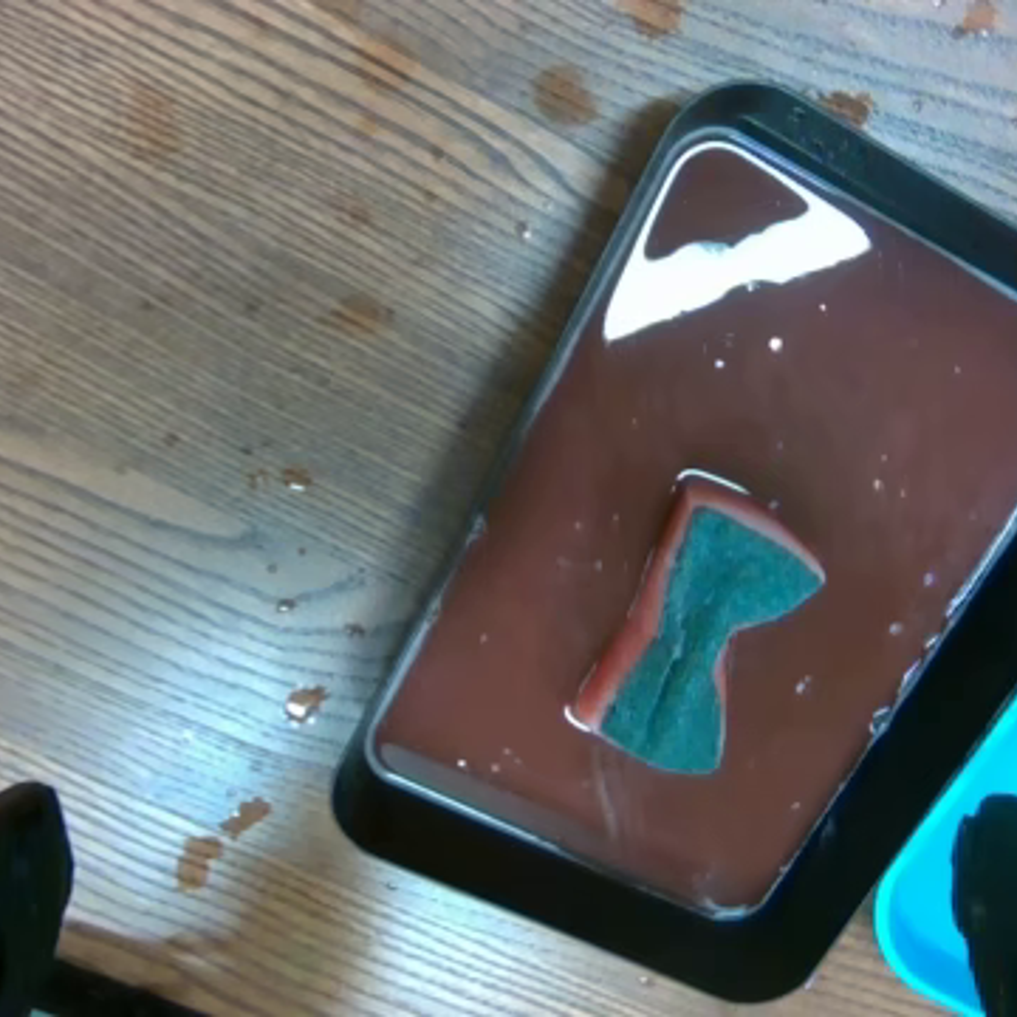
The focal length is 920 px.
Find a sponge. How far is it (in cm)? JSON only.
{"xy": [733, 574], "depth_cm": 29.8}
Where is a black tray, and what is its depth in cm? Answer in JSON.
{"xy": [747, 959], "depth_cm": 35.1}
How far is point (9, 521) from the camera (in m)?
0.319
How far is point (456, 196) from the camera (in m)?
0.294
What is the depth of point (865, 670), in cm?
33.5
